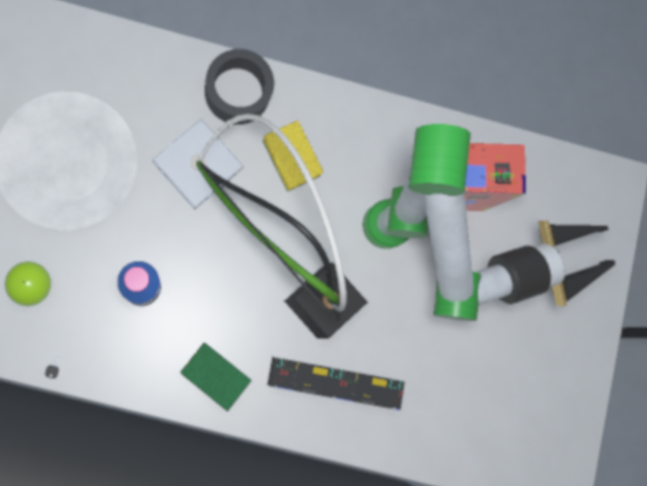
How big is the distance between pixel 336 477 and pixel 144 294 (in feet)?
3.004

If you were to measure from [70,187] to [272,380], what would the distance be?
0.416m

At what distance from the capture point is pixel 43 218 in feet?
3.462

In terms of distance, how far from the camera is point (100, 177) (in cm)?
109.0

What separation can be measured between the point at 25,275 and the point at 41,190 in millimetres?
144

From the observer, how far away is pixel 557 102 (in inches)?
87.10

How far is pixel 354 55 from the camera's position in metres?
2.111

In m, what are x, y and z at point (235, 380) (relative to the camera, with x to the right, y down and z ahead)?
(-0.128, 0.199, 1.061)

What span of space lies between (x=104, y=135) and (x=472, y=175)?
54.1cm

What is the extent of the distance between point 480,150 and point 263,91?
1.070 ft

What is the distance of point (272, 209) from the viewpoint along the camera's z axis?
97.7 cm

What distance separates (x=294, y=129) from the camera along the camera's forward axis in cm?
113.0

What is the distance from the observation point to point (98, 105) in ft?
3.581

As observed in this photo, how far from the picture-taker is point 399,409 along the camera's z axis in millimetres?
1100

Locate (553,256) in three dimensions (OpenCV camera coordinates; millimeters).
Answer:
(306, 18, 1037)

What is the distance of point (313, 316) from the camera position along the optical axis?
1.040 m

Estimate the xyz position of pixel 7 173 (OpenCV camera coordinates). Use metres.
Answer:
(-0.468, -0.103, 1.055)
